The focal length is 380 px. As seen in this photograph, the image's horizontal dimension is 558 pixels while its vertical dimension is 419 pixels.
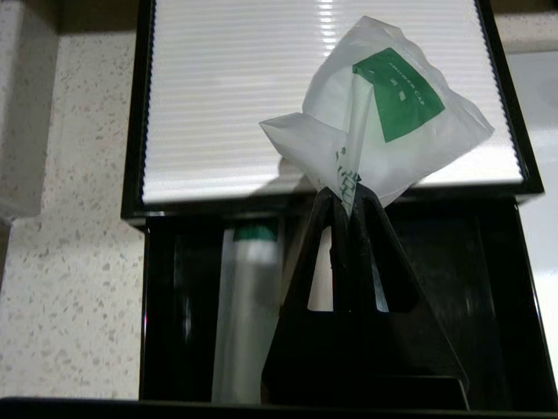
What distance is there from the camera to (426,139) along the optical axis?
0.424 feet

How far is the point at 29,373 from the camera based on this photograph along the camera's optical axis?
231 millimetres

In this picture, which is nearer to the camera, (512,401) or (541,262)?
(512,401)

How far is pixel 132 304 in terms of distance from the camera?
0.24m

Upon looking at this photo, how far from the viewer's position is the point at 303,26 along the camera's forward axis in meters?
0.23

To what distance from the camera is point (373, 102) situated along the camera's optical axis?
0.404 ft

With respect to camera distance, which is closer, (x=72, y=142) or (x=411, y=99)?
(x=411, y=99)

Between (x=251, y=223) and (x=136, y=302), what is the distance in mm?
89

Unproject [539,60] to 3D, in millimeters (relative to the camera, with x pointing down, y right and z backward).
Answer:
(-129, 225, -306)

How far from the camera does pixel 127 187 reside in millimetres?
197

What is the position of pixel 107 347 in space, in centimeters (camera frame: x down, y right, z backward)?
(8.3, -10.2, -23.4)

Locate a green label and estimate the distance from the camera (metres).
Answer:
[383,116], 0.124 metres

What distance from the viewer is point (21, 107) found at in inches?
10.29

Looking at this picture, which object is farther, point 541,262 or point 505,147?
point 541,262

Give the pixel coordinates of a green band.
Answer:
(255, 233)

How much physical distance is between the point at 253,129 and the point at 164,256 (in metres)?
0.09

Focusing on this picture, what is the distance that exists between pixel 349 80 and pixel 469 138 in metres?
0.05

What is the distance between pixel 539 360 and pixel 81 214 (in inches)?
11.45

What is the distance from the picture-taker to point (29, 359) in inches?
9.19
